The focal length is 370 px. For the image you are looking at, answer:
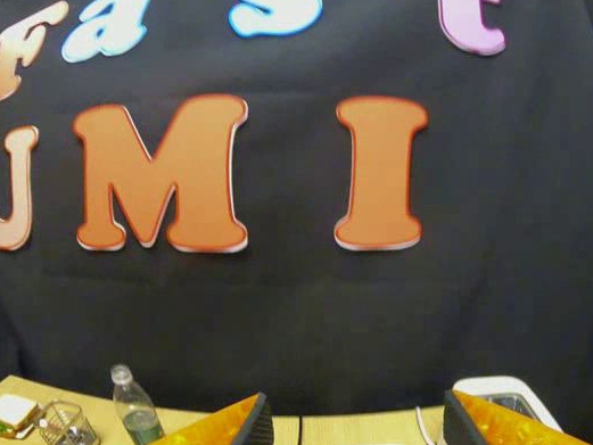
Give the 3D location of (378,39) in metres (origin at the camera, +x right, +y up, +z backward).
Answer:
(0.120, 0.340, -0.514)

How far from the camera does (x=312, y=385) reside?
24.53 inches

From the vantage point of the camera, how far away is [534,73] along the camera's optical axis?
1.627 ft

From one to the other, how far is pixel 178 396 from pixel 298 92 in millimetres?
690

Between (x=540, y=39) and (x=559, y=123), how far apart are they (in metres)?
0.192

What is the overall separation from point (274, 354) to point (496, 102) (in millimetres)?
632

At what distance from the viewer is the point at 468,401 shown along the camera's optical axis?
0.106 meters

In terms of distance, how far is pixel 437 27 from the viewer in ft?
1.640

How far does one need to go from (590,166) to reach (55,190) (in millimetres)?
992

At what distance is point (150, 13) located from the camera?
522 mm

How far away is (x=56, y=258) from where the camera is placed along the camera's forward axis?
1.931 feet

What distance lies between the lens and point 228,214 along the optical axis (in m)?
0.570

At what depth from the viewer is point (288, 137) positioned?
0.549 m

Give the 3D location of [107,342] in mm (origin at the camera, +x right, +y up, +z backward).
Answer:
(-388, -259, -626)
